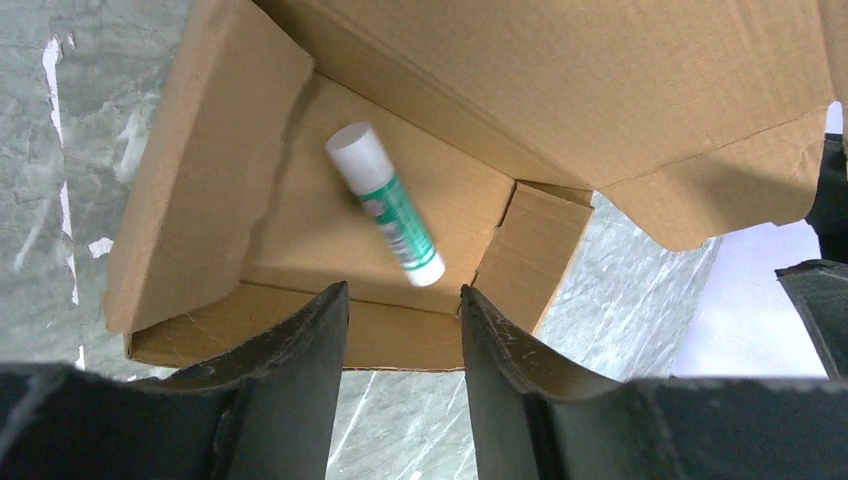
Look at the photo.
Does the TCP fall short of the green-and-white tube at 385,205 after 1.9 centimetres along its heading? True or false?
True
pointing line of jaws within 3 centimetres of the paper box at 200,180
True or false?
False
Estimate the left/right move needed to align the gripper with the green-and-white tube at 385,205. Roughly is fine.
Left by 1 centimetre
